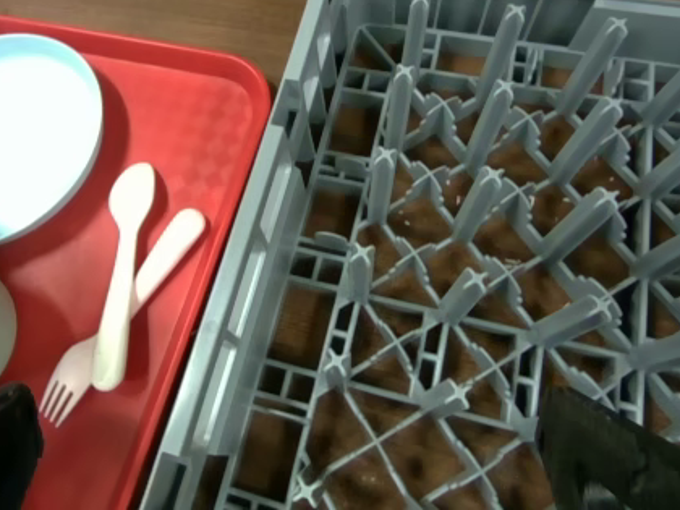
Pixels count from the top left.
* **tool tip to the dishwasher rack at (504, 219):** 27.7 centimeters
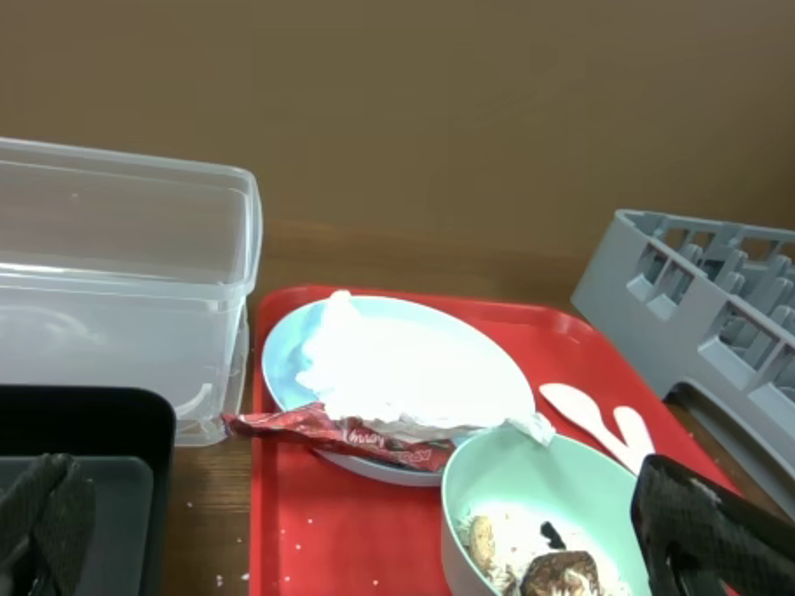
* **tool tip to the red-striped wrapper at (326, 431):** 19.9 centimeters
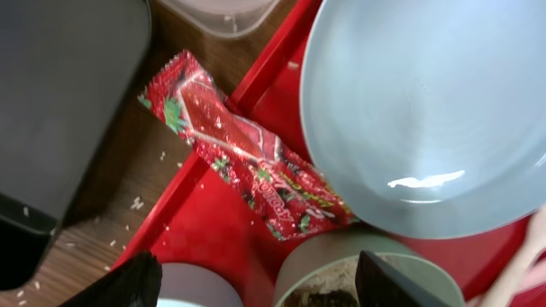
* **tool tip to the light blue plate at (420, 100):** 14.3 centimeters
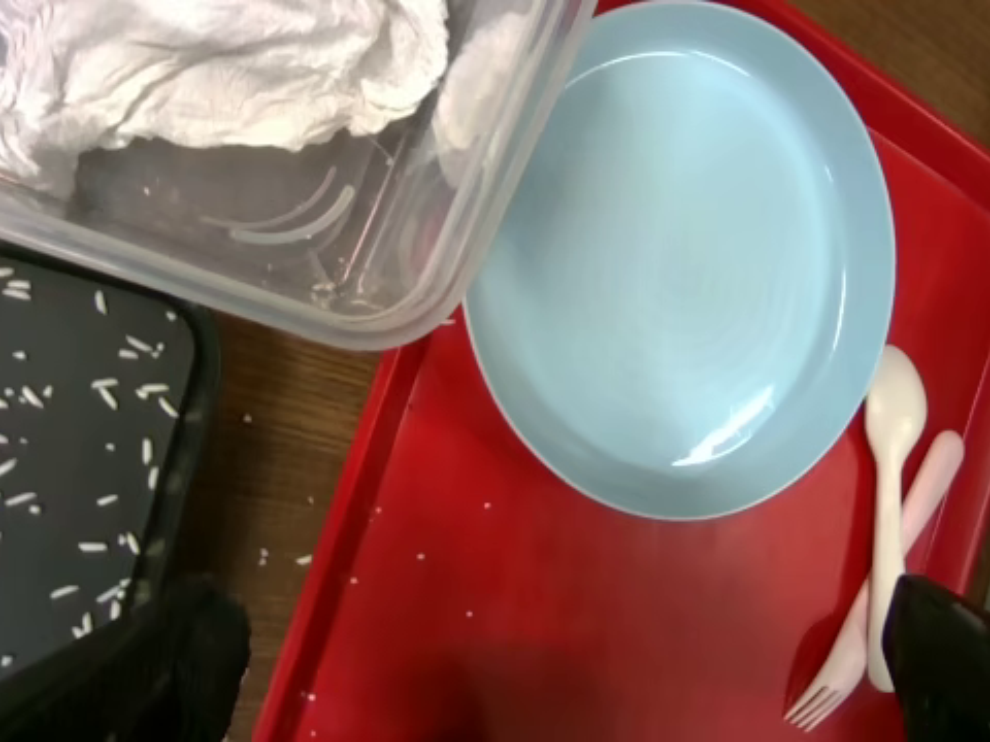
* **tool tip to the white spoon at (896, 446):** 25.6 centimeters
